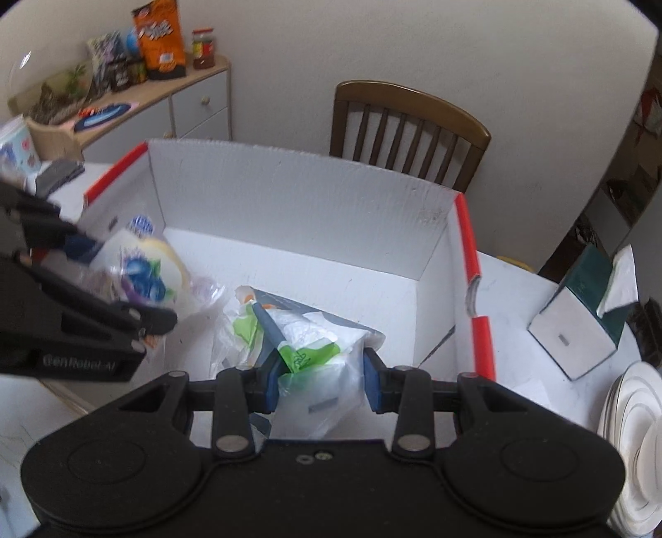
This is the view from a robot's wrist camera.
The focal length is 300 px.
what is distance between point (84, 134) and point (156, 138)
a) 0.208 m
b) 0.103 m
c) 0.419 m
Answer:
a
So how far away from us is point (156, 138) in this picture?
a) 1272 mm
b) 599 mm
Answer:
b
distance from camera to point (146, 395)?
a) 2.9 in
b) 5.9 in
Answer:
a
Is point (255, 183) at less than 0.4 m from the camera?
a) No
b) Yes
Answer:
b
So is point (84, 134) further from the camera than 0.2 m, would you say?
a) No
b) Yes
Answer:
b
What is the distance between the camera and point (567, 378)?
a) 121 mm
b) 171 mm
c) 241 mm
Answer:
c
